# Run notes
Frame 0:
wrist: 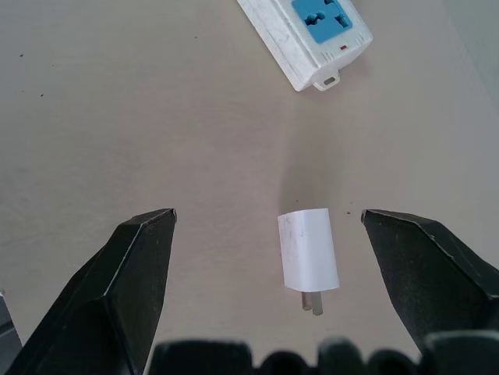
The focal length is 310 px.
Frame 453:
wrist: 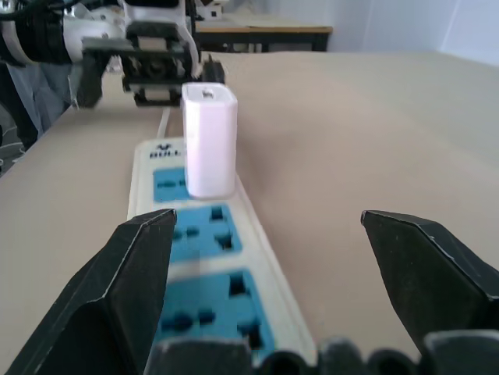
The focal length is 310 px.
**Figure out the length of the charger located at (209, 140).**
0.06 meters

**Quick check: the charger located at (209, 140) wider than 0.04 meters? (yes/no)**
no

